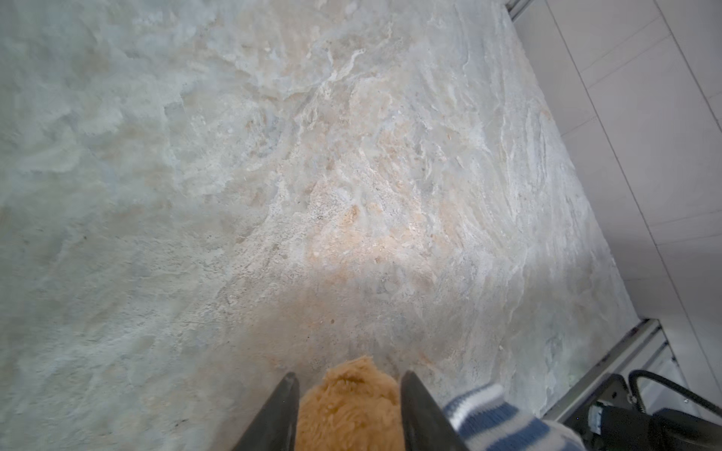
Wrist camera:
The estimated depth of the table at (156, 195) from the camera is 233 millimetres.
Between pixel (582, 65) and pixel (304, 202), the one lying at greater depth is pixel (582, 65).
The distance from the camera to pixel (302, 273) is 268 millimetres.
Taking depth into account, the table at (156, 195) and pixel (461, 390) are 388 millimetres apart.
